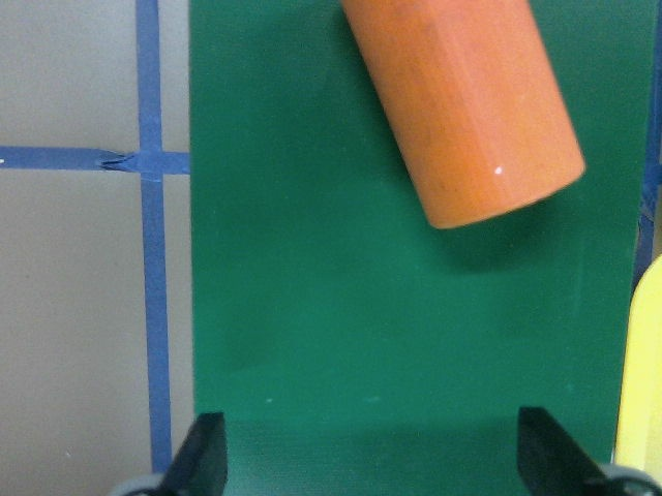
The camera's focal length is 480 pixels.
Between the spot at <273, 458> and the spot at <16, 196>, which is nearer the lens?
the spot at <273, 458>
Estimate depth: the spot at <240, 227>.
15.7 centimetres
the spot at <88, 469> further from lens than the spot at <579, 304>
yes
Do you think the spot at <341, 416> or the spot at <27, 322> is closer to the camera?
the spot at <341, 416>
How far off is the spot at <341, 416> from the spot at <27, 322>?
16.0 centimetres
